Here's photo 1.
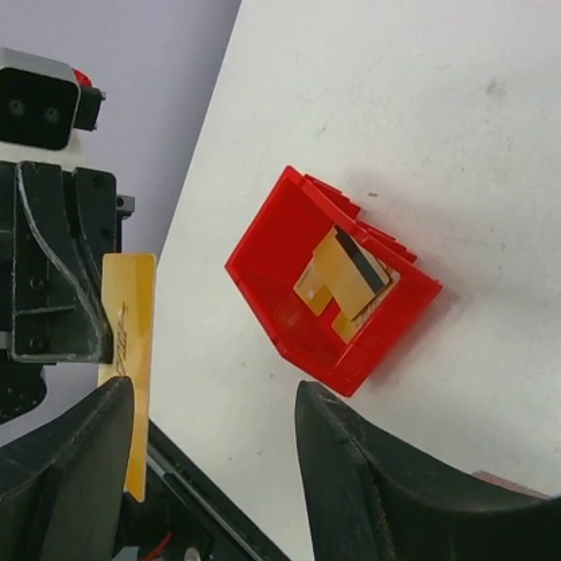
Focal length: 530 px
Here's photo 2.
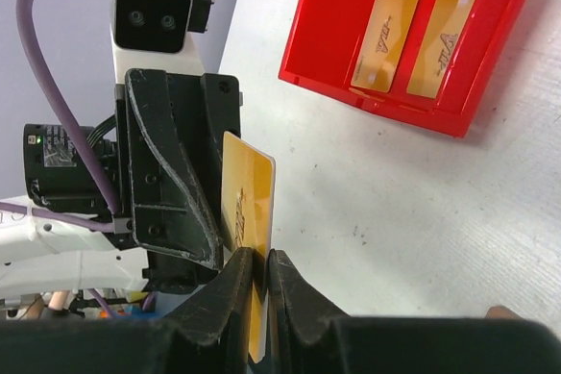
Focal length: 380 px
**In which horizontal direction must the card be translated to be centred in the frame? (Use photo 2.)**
Left

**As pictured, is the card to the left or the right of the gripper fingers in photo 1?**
Left

